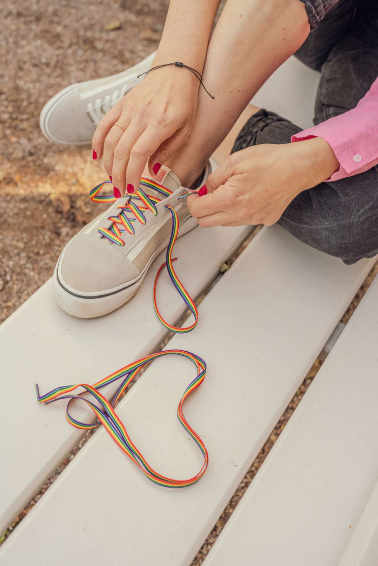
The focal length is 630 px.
Length of the black cord bracelet near x=180, y=65?
1. 0.085 meters
2. 0.042 meters
1. 0.085 meters

Does a 0.2 meters opening suffice to grasp the white canvas shoe near x=121, y=245 across its width?
1. Yes
2. No
1. Yes

Estimate the camera's range to the black cord bracelet near x=180, y=65.
1. 1.885 meters
2. 0.389 meters
3. 1.114 meters
4. 0.658 meters
4. 0.658 meters

